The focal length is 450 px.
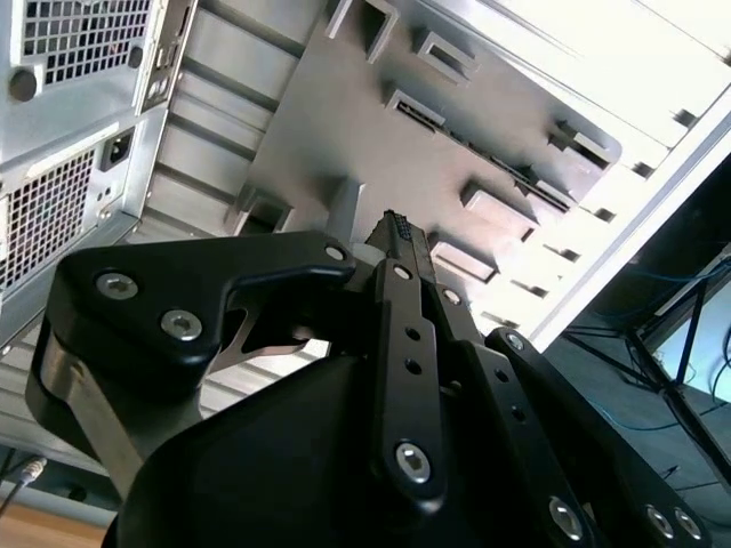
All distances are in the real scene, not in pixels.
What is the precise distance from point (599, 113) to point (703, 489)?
2340 millimetres

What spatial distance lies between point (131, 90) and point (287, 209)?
12.5cm

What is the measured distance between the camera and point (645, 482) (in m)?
0.087

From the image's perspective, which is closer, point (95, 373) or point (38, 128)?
point (95, 373)

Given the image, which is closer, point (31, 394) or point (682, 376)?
point (31, 394)

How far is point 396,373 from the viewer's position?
82 millimetres

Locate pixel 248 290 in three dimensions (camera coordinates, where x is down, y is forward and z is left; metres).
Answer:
(0.004, 0.095, 0.024)

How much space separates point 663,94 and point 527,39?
0.099m

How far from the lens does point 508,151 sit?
309 millimetres

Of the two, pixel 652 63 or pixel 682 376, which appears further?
pixel 682 376

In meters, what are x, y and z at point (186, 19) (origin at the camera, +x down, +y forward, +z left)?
(-0.147, 0.263, 0.104)

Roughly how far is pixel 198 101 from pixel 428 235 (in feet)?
0.619

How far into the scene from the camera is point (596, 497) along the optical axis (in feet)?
0.284

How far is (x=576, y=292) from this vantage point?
374mm

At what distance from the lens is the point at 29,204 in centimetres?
21.6

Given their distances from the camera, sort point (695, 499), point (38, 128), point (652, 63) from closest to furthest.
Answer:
point (38, 128)
point (652, 63)
point (695, 499)

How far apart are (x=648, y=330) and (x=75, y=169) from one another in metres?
1.408

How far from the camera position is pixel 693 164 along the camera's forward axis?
31.4cm

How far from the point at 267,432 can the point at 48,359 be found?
45mm

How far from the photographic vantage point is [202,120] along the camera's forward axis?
313 millimetres

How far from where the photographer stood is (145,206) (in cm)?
34.9

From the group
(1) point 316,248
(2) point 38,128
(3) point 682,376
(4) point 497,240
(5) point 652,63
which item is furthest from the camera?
(3) point 682,376

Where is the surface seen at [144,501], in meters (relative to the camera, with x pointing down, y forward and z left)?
(0.028, 0.054, 0.027)
